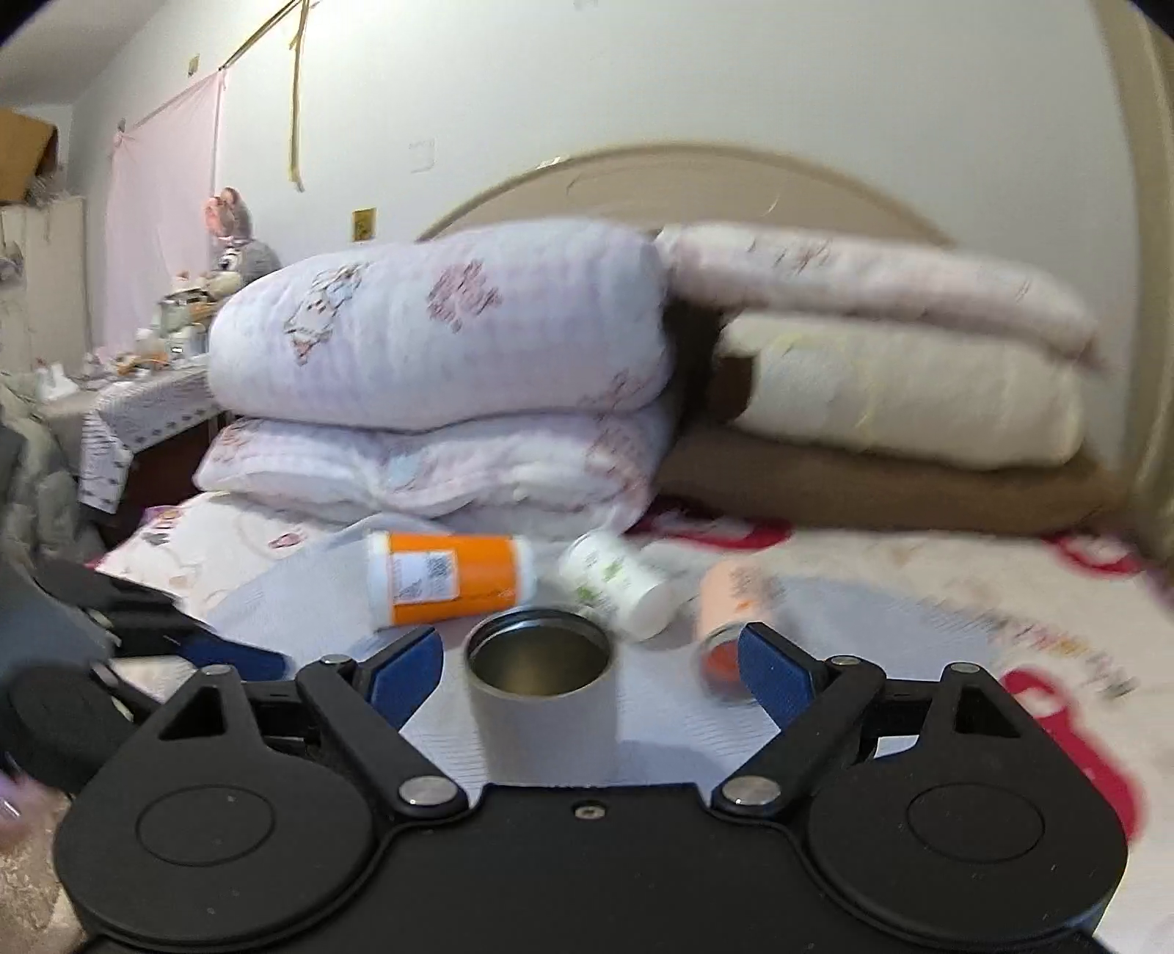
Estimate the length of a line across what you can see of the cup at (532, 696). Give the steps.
Real size ≈ 6.7 cm
Edges: (469, 696), (617, 696)
Apparent size = 617 - 469 = 148 px
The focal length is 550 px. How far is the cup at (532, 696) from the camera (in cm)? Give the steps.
Distance = focal length × real size / apparent size = 550 × 6.7 / 148 = 24.9 cm
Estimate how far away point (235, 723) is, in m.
0.068
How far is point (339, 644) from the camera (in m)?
0.404
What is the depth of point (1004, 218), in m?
0.721
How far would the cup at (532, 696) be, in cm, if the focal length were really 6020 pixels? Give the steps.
Distance = focal length × real size / apparent size = 6020 × 6.7 / 148 = 272.5 cm
